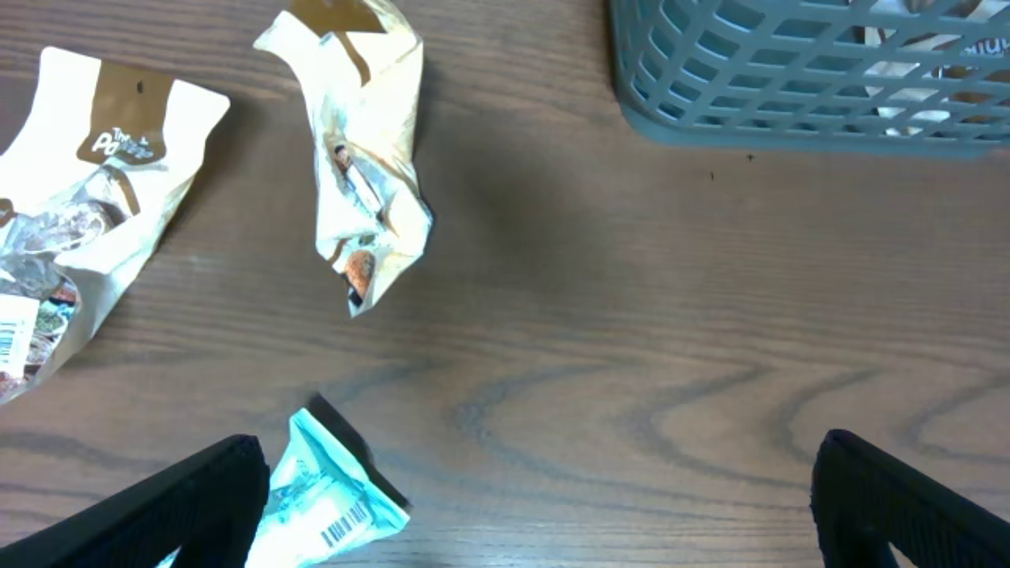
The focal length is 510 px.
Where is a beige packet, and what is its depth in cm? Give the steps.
Pixel: (103, 156)
Edge pixels: (8, 399), (138, 70)
Span in the image = sqrt((138 - 8)^2 + (399 - 70)^2) = 354 px
Physical span ≈ 20.4 cm
Distance = focal length * physical span / span in the image = 510 * 20.4 / 354 = 29.4 cm
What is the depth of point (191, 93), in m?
0.298
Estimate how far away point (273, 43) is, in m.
0.328
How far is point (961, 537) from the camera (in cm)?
6.3
